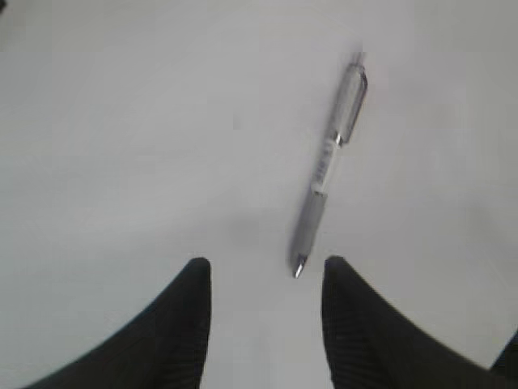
Compute the lateral displacement of the pen from the center of the fingertips. Roughly is fine. Use a full sentence.
Answer: Relative to the jaws, the side-to-side position of the pen is 4 cm right.
What's the along-axis gap between the gripper tips and the pen? Roughly is fine. Use a full sentence.
Answer: In the gripper's forward direction, the gap from the tips to the pen measures 13 cm.
